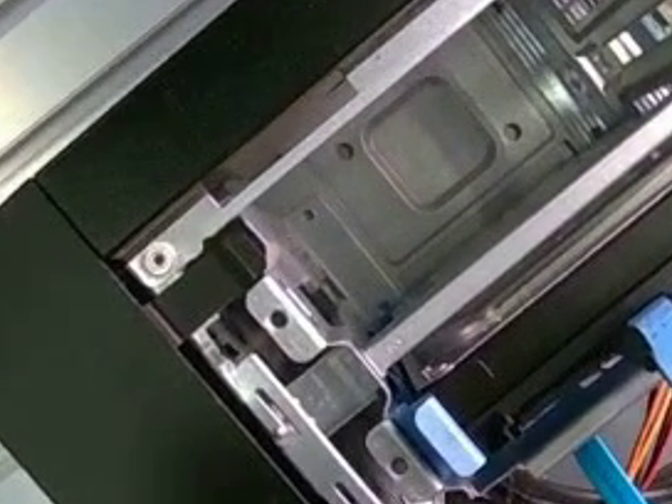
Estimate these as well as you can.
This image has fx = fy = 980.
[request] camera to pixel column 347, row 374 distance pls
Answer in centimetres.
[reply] 19.3 centimetres
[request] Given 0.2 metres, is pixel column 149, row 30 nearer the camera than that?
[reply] no
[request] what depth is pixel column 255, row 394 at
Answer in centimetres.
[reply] 17.9 centimetres
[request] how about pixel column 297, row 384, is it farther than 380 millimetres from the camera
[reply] no
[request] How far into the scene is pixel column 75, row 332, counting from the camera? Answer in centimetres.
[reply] 17.5 centimetres
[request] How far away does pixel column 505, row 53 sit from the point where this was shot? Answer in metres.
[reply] 0.350 metres
